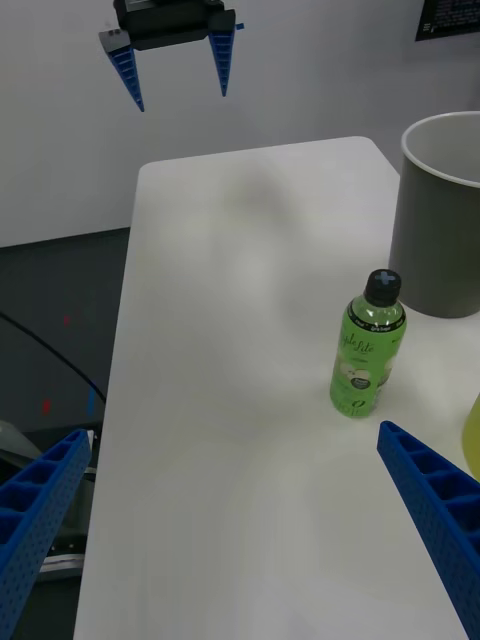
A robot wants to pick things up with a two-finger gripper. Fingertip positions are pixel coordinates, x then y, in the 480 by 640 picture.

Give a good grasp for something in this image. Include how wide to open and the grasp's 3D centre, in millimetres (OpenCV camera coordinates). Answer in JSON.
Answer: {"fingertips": [[339, 297], [417, 316]], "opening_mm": 74, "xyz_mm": [136, -16, 379]}

